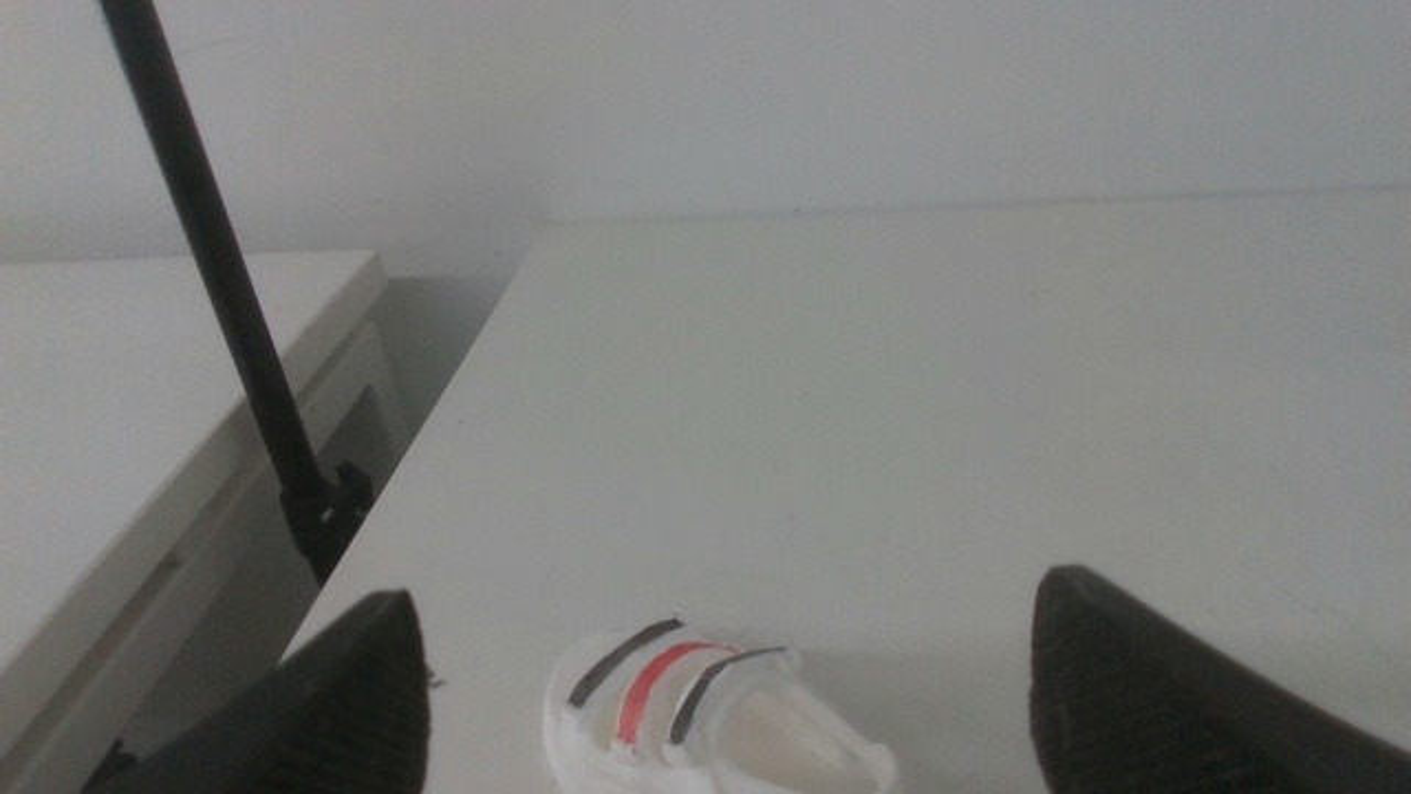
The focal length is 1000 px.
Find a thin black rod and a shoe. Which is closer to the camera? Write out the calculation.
Thin black rod: at (221, 287), depth ~ 42.9 cm
Shoe: at (704, 722), depth ~ 24.7 cm
Comparison: 24.7 < 42.9
Closer to the camera: shoe
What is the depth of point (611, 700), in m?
0.267
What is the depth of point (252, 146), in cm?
64.8
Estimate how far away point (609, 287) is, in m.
0.580
